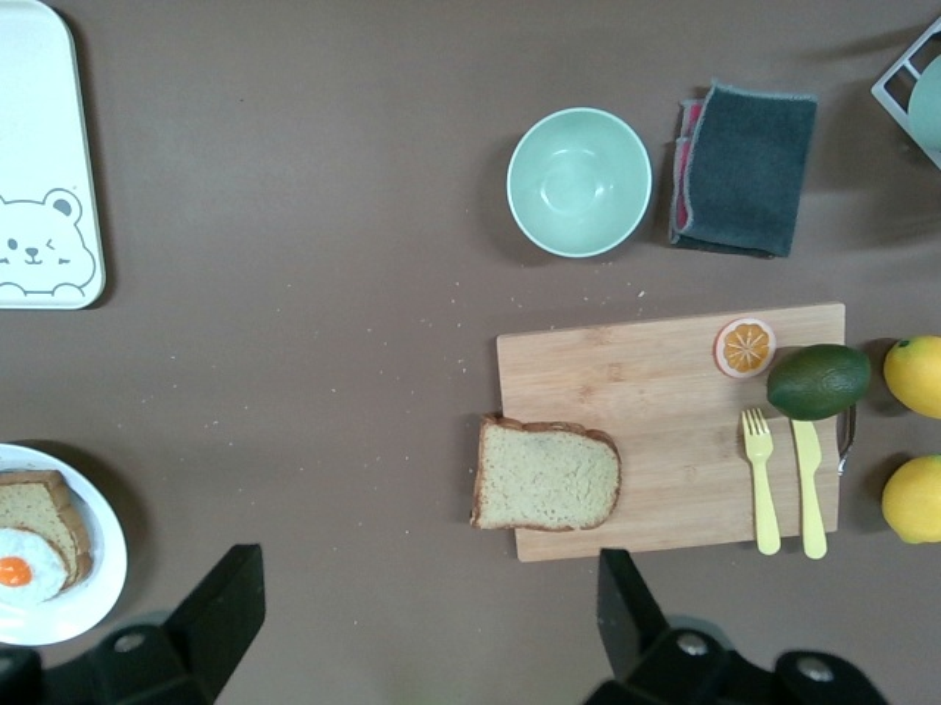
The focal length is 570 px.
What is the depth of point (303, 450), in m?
0.585
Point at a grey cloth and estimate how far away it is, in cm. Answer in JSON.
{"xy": [747, 169], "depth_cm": 50.3}
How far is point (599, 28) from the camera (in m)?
0.499
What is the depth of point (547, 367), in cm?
55.1
